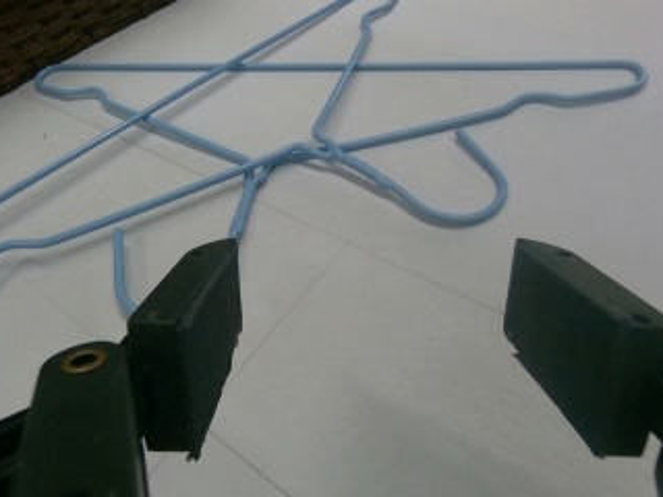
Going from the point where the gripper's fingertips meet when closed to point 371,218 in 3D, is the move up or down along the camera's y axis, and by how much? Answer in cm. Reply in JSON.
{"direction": "up", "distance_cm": 2.0}

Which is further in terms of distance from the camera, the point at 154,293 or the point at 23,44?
the point at 23,44

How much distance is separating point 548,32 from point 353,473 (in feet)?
0.962

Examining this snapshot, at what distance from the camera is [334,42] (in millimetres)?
313

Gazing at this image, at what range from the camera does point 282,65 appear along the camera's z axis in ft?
0.979

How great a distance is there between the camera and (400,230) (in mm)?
198

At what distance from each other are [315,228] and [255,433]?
91 mm

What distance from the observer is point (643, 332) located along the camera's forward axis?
6.5 centimetres

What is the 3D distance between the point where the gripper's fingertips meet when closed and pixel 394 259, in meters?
0.078

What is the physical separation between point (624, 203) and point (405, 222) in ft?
0.312

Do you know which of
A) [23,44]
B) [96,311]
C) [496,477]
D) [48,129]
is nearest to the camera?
[496,477]

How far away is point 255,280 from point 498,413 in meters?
0.104

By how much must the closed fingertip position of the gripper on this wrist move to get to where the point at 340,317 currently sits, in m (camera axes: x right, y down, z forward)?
(-0.006, 0.020, 0.061)

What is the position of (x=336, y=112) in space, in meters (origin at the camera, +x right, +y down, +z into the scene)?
(0.003, -0.078, 0.260)

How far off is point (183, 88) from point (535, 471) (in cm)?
27.6

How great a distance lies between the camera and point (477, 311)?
16.9cm

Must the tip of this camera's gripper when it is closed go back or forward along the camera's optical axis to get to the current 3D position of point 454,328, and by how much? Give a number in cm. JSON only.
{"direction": "forward", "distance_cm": 5.3}

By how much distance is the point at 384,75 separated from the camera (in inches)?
11.01

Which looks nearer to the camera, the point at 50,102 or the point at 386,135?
the point at 386,135

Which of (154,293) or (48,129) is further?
(48,129)

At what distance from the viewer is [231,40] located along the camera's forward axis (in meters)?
0.332

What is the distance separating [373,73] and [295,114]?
0.061 metres

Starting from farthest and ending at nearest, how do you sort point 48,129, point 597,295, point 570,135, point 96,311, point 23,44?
point 23,44 → point 48,129 → point 570,135 → point 96,311 → point 597,295

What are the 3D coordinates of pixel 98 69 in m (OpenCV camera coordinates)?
(-0.168, -0.129, 0.323)

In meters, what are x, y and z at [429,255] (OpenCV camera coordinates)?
(0.041, 0.003, 0.188)

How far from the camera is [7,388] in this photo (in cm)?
16.9

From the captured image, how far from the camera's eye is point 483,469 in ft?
0.442
